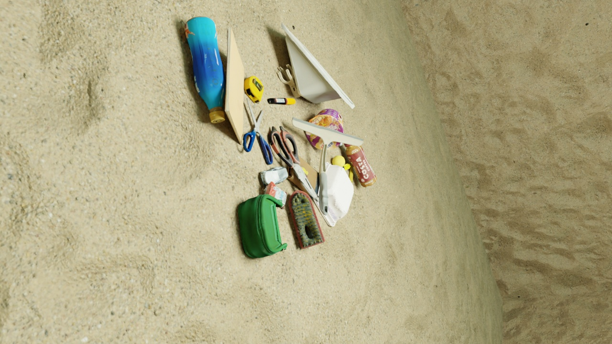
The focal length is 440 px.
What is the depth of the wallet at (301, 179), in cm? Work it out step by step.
Opposite edges: (289, 176), (319, 199)
Real size across the view ≈ 10.1 cm
Size in pixels = √((319 − 289)² + (199 − 176)²) = 38 px
Depth = focal length × real size ÷ size in pixels = 440 × 10.1 ÷ 38 = 116.9 cm
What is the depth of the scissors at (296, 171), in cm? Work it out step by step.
Opposite edges: (271, 127), (318, 201)
Real size across the view ≈ 22.9 cm
Size in pixels = √((318 − 271)² + (201 − 127)²) = 88 px
Depth = focal length × real size ÷ size in pixels = 440 × 22.9 ÷ 88 = 114.5 cm
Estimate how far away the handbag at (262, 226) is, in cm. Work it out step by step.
Opposite edges: (258, 195), (267, 256)
Real size across the view ≈ 13.3 cm
Size in pixels = √((267 − 258)² + (256 − 195)²) = 62 px
Depth = focal length × real size ÷ size in pixels = 440 × 13.3 ÷ 62 = 94.4 cm
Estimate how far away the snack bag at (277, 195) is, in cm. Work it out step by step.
Opposite edges: (266, 186), (285, 202)
Real size across the view ≈ 6.0 cm
Size in pixels = √((285 − 266)² + (202 − 186)²) = 25 px
Depth = focal length × real size ÷ size in pixels = 440 × 6.0 ÷ 25 = 105.6 cm
